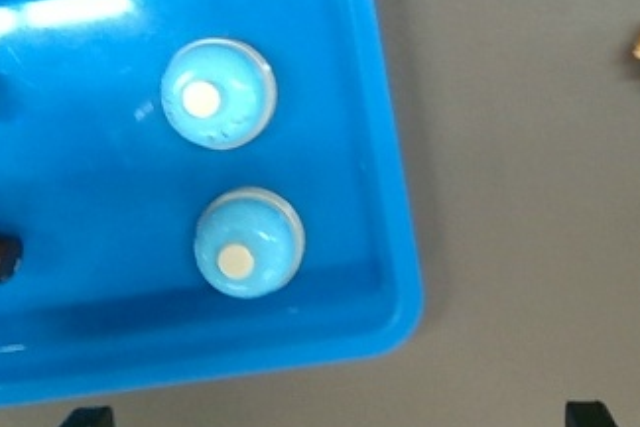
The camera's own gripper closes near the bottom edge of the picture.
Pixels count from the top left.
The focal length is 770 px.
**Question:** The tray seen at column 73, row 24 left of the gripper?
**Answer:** Yes

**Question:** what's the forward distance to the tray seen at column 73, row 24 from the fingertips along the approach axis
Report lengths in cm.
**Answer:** 30.0

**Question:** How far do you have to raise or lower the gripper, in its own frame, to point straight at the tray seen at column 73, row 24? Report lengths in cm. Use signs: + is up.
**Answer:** 9.5

